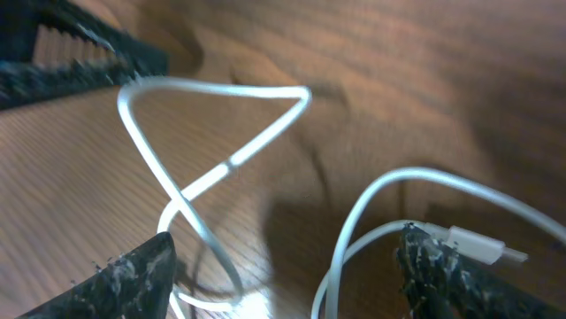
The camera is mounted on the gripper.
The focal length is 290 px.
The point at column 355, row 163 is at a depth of 0.13m.
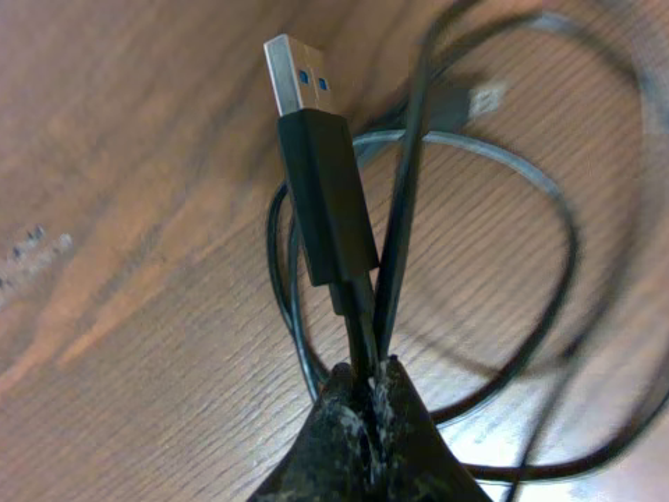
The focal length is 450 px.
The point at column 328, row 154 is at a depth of 0.10m.
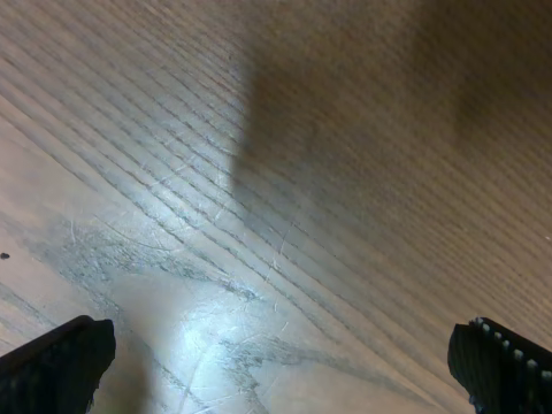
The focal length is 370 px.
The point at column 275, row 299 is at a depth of 0.18m.
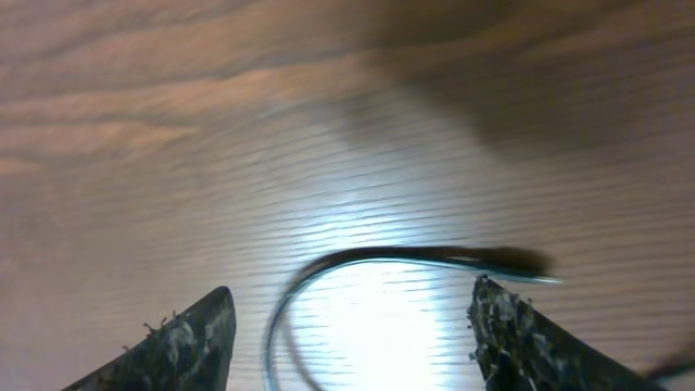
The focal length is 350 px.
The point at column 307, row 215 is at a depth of 0.17m.
